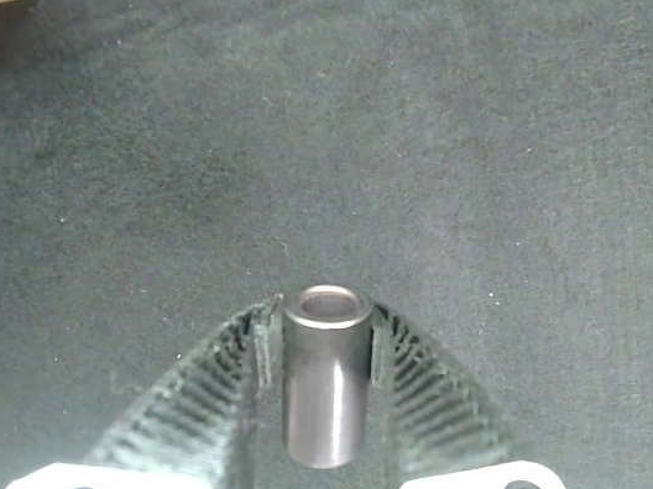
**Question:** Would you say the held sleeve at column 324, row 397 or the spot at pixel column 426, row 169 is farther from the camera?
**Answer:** the spot at pixel column 426, row 169

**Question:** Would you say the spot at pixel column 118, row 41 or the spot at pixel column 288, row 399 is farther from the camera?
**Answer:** the spot at pixel column 118, row 41

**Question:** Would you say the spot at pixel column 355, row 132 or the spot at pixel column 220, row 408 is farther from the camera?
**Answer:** the spot at pixel column 355, row 132

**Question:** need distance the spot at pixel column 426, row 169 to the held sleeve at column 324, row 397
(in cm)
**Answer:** 9.3 cm

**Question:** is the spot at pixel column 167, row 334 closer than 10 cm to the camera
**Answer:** nope

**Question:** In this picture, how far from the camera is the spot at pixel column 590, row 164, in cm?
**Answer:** 18.4 cm

